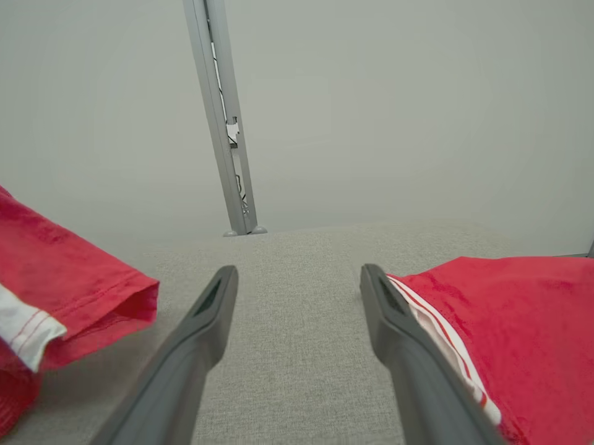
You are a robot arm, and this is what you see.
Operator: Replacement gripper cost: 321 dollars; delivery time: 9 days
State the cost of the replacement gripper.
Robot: 321 dollars
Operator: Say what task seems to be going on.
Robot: The robot seems to be handling red fabric, perhaps a garment.
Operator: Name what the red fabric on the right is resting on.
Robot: the grey textured surface
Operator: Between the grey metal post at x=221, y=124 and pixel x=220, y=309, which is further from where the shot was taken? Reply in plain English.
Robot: The grey metal post at x=221, y=124, by depth.
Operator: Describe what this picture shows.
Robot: Two dark gripper fingers reach over a grey textured surface with red fabric on the left and right, and a grey metal post stands behind against a pale wall.
